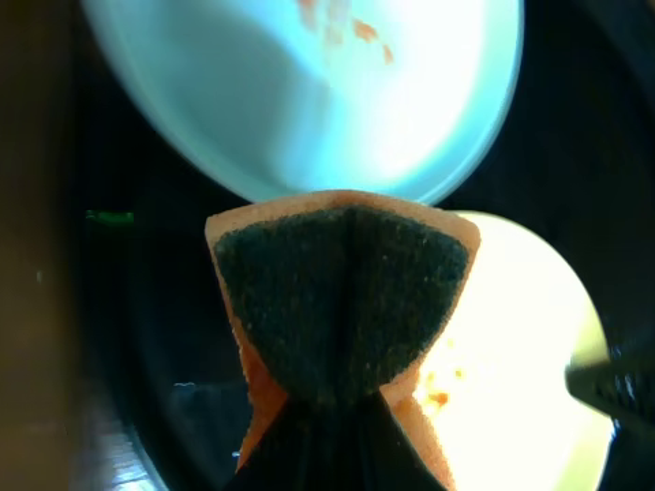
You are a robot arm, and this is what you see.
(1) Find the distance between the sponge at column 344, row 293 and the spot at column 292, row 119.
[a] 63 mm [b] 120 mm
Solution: b
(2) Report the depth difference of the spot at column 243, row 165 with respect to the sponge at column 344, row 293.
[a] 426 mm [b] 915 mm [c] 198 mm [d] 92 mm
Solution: d
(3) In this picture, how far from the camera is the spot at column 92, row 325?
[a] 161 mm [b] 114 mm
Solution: a
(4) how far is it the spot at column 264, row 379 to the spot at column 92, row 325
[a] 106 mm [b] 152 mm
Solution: a
